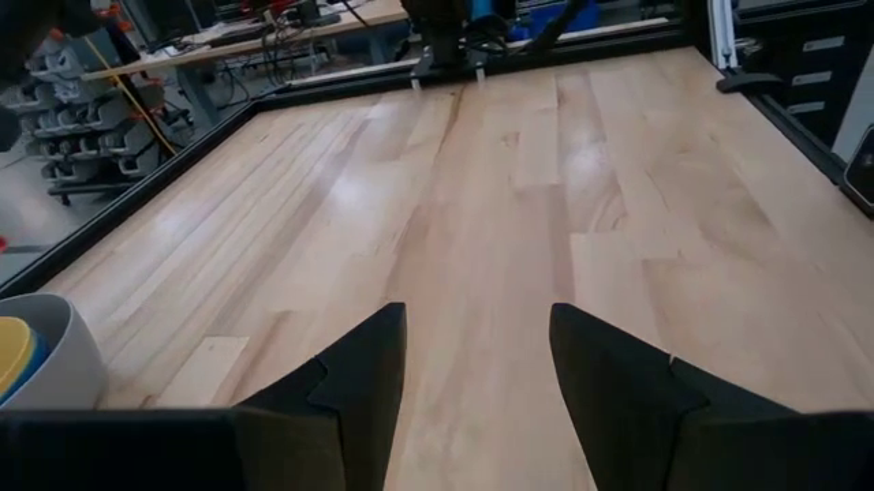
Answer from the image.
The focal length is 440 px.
Measured at the fingertips, my distance to the grey outer bowl located at [64, 386] is 324 millimeters.
As far as I can tell, the yellow bowl located at [17, 336] is 292 millimeters from the camera.
The arm's lateral step to align the jaws with the yellow bowl located at [17, 336] is 293 millimeters to the left.
